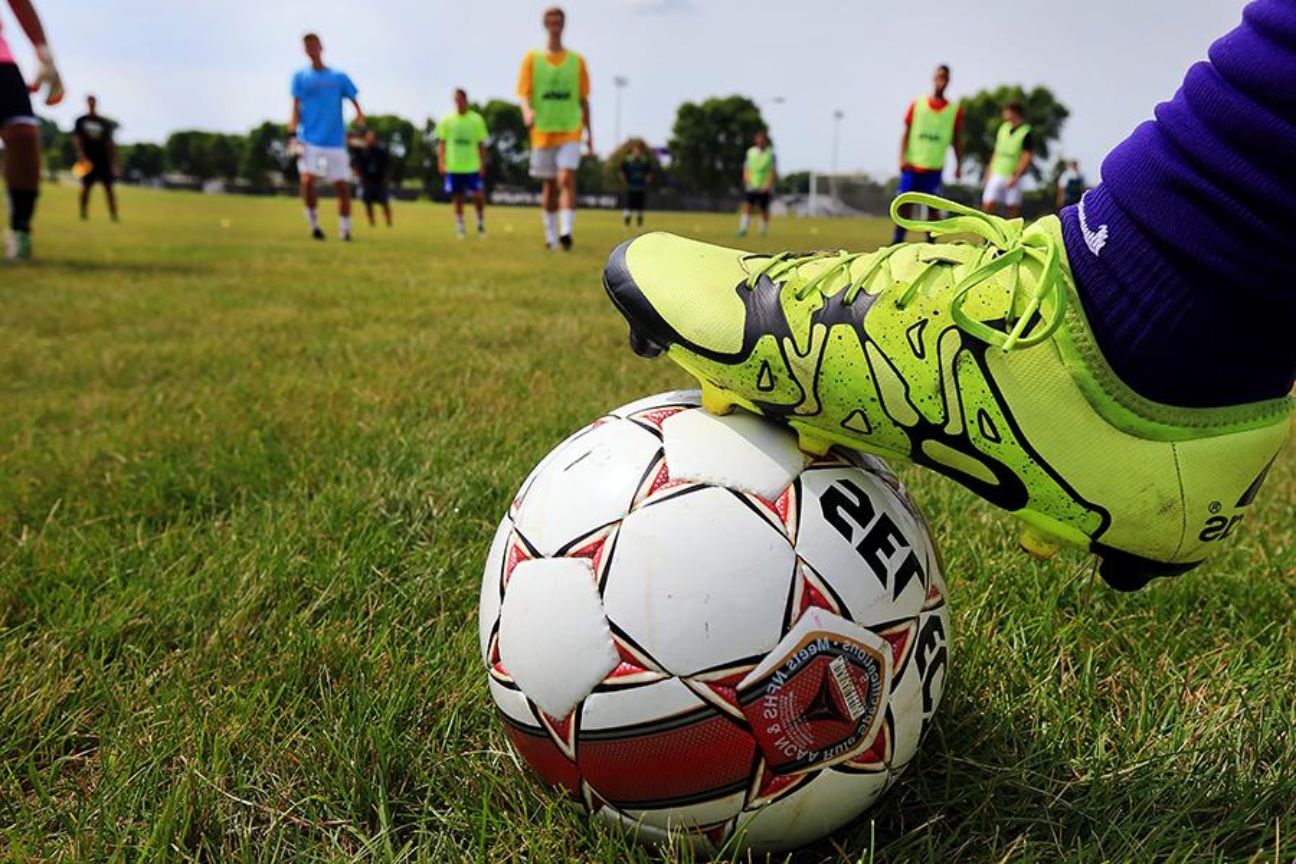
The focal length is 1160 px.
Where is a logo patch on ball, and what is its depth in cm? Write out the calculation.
Pixel: (818, 693)
Edges: (768, 766), (863, 628)
Apparent size = sqrt((863 - 768)^2 + (766 - 628)^2) = 168 px
Real size: about 7.8 cm
Depth = focal length * real size / apparent size = 1160 * 7.8 / 168 = 53.9 cm
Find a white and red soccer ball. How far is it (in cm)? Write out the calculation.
Pixel: (713, 625)
Edges: (497, 534), (929, 720)
Apparent size = sqrt((929 - 497)^2 + (720 - 534)^2) = 470 px
Real size: about 22.0 cm
Depth = focal length * real size / apparent size = 1160 * 22.0 / 470 = 54.3 cm
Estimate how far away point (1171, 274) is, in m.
0.55
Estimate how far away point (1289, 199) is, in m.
0.54
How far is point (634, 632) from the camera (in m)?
0.54
